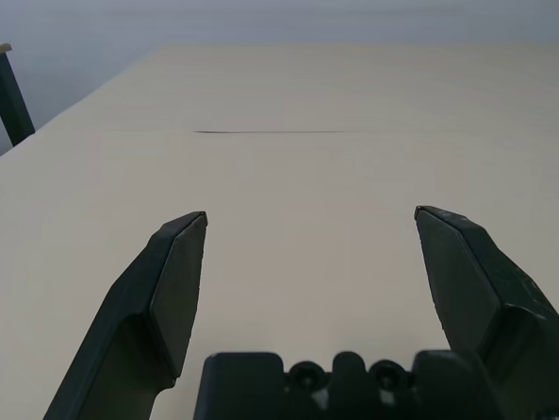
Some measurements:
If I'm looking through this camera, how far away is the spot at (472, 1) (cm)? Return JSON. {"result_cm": 83}
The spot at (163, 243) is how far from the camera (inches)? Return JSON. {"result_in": 4}
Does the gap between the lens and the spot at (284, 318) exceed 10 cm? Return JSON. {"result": true}
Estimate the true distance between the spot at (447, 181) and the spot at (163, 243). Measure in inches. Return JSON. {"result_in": 11}
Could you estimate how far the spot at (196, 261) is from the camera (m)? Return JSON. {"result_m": 0.11}
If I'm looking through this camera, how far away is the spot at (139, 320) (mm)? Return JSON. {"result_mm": 78}
